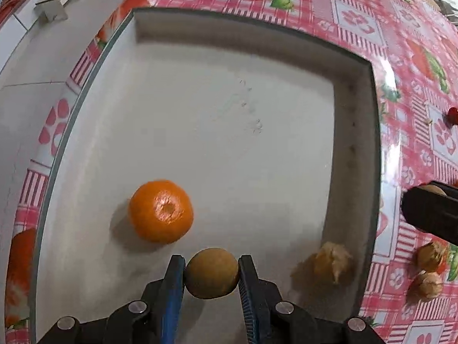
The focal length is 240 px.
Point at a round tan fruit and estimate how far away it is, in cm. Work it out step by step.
Location: (211, 277)
Opposite edges: (185, 273), (238, 273)
Size in the image = 238 - 185 = 53 px
Actual size: about 2.5 cm
Depth = focal length * actual size / size in the image = 240 * 2.5 / 53 = 11.3 cm
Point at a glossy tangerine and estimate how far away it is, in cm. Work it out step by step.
Location: (161, 211)
Opposite edges: (145, 183), (177, 240)
Size in the image = sqrt((177 - 145)^2 + (240 - 183)^2) = 65 px
Actual size: about 3.7 cm
Depth = focal length * actual size / size in the image = 240 * 3.7 / 65 = 13.7 cm
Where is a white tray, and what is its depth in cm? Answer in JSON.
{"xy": [352, 99], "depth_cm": 17.3}
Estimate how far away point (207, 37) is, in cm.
17.3
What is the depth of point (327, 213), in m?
0.16
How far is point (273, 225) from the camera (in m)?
0.16
